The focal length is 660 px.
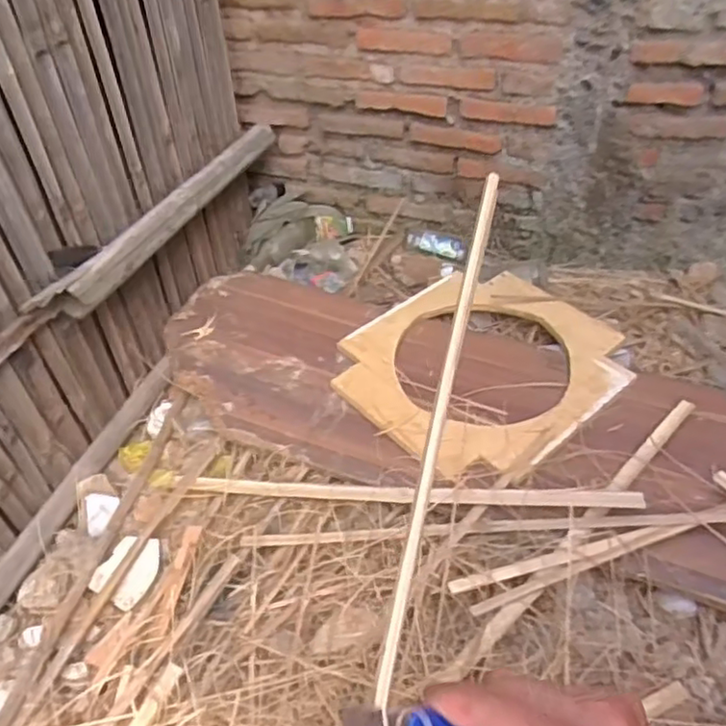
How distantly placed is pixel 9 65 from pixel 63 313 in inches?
14.40

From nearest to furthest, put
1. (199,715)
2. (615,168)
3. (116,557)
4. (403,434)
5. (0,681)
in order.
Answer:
(199,715)
(0,681)
(116,557)
(403,434)
(615,168)

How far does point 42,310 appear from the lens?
1.01 meters

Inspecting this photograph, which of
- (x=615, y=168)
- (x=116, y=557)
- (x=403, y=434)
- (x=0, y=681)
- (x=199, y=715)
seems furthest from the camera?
(x=615, y=168)

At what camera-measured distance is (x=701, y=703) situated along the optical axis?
872 millimetres

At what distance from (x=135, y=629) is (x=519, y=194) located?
47.39 inches

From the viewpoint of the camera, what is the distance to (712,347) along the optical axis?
49.62 inches

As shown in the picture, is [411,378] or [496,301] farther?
[496,301]

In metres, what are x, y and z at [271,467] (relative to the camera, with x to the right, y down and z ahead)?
(-0.157, 0.181, 1.144)

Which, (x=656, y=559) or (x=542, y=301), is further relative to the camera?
(x=542, y=301)

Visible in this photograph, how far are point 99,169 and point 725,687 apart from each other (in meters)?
1.21

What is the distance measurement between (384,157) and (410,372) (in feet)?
1.77

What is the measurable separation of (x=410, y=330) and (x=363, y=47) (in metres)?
0.62

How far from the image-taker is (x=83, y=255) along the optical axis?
3.599 ft

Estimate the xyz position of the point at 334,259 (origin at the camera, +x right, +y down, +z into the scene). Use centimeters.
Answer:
(-6.7, -24.1, 153.9)

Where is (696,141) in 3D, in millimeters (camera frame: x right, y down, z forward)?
(668, -443, 1327)

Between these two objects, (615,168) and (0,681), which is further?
(615,168)

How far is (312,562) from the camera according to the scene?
3.192 ft

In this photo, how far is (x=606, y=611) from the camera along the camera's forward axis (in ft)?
3.09

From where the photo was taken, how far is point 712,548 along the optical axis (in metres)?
0.95

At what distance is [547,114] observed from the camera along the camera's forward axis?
4.490 ft

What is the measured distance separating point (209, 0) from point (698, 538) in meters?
1.29

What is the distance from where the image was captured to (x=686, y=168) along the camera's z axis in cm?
136.6
